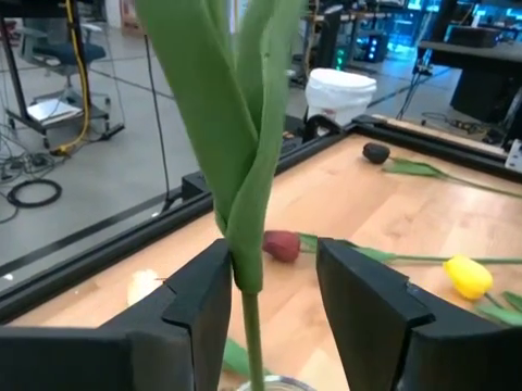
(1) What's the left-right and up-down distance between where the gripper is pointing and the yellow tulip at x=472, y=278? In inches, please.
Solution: right: 8.6 inches and down: 5.5 inches
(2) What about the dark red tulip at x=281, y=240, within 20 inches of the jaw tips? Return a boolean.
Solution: true
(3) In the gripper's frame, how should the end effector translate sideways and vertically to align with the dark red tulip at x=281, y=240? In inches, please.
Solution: right: 1.2 inches and down: 4.6 inches
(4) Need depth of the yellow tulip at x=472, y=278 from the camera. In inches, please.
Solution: 13.7 inches
